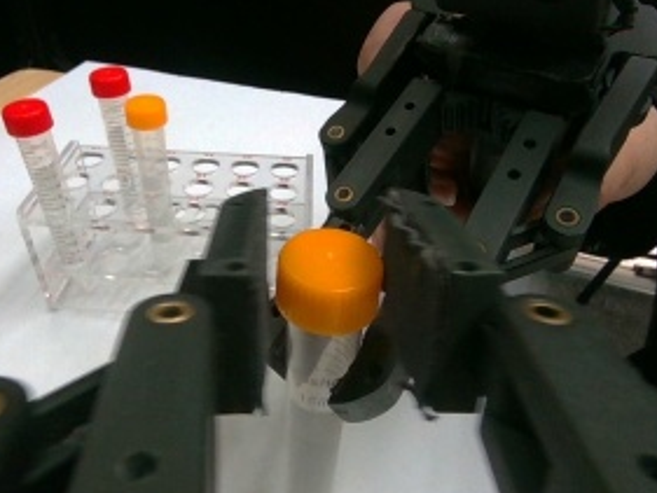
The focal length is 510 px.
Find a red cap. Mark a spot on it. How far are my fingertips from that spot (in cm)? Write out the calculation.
Where the fingertips would meet: pixel (326, 244), depth ≈ 11.2 cm
Red cap: pixel (26, 115), depth ≈ 23.4 cm
Ahead = object depth − fingertip depth = 23.4 − 11.2 = 12.2 cm
Right of the fingertips ≈ -12.7 cm
Down from the fingertips ≈ -5.3 cm
Distance = √(ahead² + right² + down²) = √(12.2² + (-12.7)² + (-5.3)²) = 18.4 cm
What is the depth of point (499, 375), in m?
0.065
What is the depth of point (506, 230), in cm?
11.8
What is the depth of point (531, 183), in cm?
12.2
